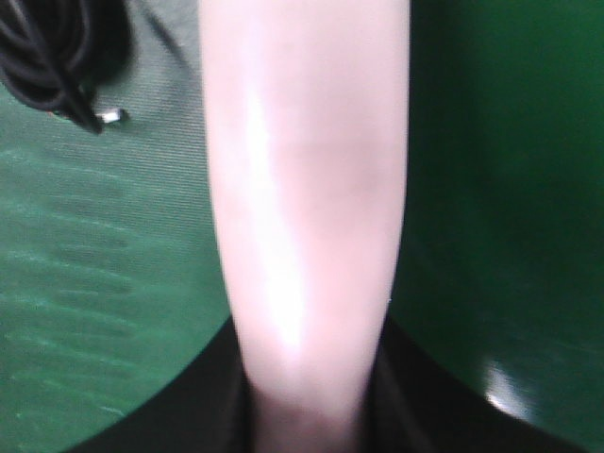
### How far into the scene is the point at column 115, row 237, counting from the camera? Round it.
18cm

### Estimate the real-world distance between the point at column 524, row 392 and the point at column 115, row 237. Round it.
17cm

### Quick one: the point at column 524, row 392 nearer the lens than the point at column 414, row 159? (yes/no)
No

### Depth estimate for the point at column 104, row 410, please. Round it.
21cm

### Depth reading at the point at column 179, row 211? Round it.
18cm

